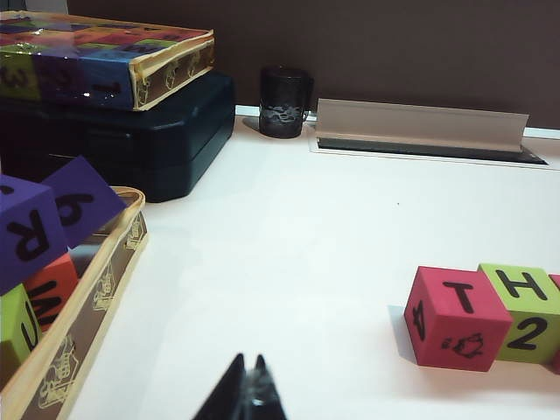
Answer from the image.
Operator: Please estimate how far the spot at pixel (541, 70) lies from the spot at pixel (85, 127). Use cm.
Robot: 70.9 cm.
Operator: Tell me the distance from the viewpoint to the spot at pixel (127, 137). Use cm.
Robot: 40.5 cm.
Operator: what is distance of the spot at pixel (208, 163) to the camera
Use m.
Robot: 0.527 m.
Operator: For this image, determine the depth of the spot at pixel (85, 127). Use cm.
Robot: 40.4 cm.
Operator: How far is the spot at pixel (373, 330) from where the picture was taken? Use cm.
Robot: 30.8 cm.
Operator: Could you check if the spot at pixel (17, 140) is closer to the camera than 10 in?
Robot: No.
